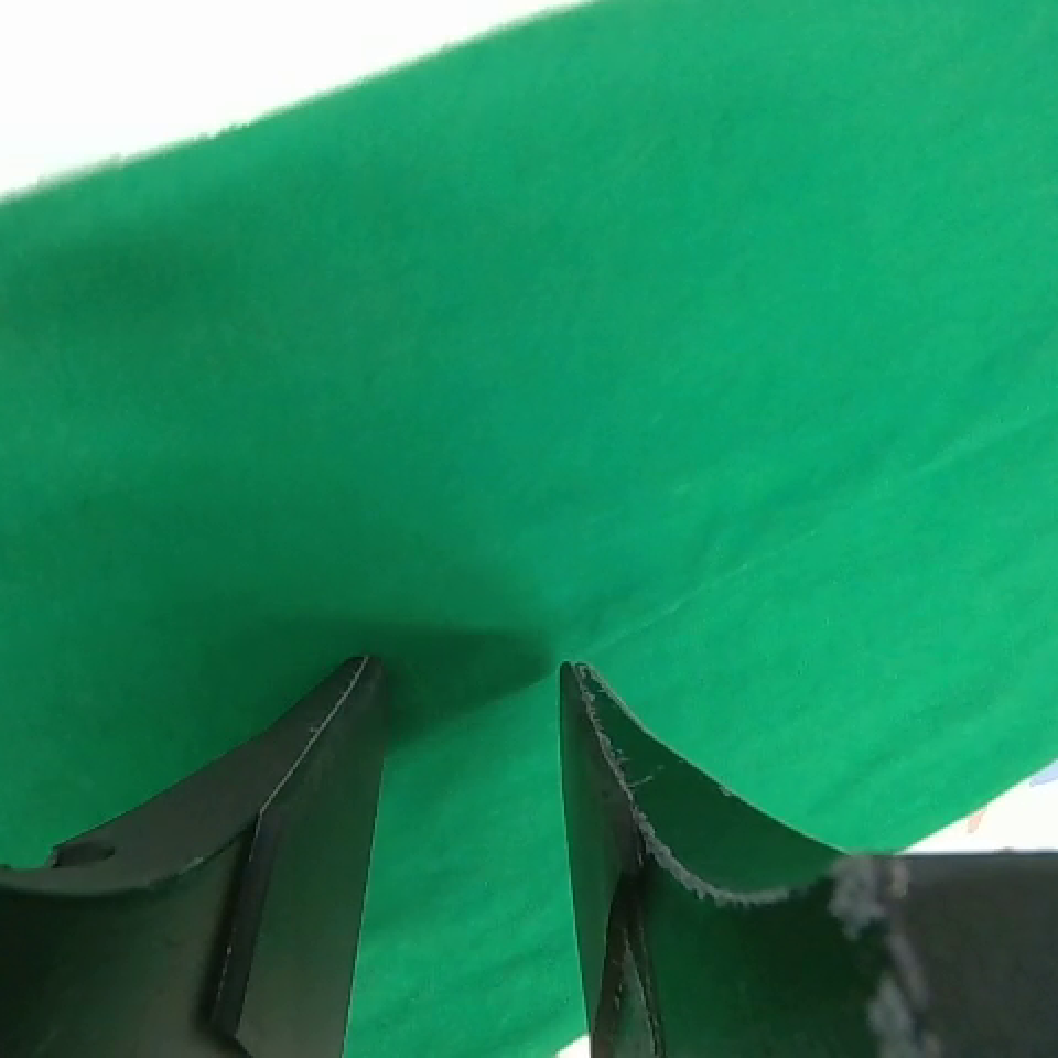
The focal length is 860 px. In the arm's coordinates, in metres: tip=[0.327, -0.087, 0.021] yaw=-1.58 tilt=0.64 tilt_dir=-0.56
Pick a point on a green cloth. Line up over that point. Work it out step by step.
Green cloth: pixel (730, 353)
Going straight down, the gripper lands at: (451, 654)
Gap right in the picture ~ 0.055 m
Gap up in the picture ~ 0.053 m
Picture right, in the arm's axes = (cos(yaw), sin(yaw)) = (cos(-1.58), sin(-1.58)) = (-0.009, -1.000)
Picture up, in the arm's axes = (-sin(yaw), cos(yaw)) = (1.000, -0.009)
Move = gap right * picture right + gap up * picture up = 0.055 * (-0.009, -1.000) + 0.053 * (1.000, -0.009) = (0.053, -0.055) m
Target = tip + move = (0.327, -0.087) + (0.053, -0.055) = (0.380, -0.142) m
Distance to move = sqrt(0.053**2 + (-0.055)**2) = 0.076 m
Lined up already (within 0.02 m)? 0.076 >= 0.02, so no
